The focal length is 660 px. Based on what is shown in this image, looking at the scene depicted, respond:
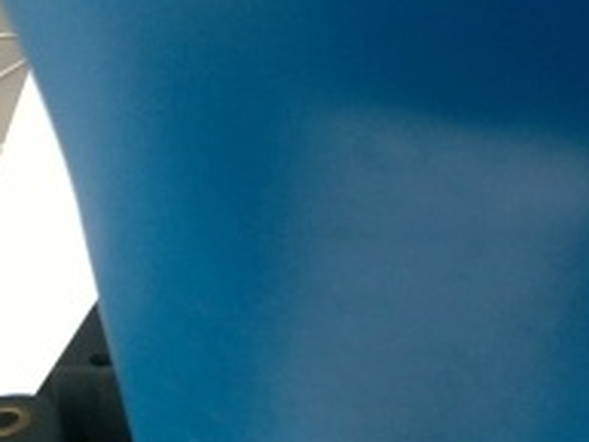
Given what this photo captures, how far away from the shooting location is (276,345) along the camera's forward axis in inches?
1.99

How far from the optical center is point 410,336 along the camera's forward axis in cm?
4.8

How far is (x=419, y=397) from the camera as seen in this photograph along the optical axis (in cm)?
5.2

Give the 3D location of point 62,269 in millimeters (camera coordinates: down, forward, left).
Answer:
(27, 353, 126)

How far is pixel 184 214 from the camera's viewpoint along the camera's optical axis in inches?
1.81

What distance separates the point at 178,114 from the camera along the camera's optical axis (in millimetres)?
42

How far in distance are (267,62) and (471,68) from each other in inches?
0.45

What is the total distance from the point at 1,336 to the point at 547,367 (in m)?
0.33

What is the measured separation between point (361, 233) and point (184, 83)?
1.5 centimetres

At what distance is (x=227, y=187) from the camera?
44 mm

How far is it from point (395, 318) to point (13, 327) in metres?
0.32

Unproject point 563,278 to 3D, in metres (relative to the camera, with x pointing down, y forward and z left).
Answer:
(0.004, 0.045, -0.018)

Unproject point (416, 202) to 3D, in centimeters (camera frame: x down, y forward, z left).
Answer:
(-0.1, 4.2, -0.8)

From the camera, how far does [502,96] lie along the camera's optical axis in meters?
0.04

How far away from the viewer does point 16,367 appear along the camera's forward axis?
31.3 centimetres

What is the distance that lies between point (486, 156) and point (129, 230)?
0.085 ft

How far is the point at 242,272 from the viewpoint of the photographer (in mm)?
47
